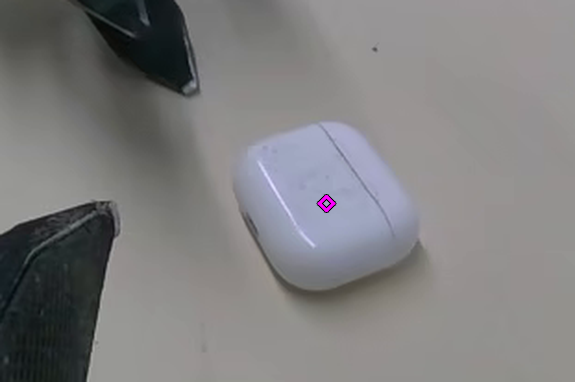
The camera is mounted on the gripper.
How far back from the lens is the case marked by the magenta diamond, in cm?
21.6 centimetres
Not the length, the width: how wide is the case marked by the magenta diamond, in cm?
4.7 centimetres
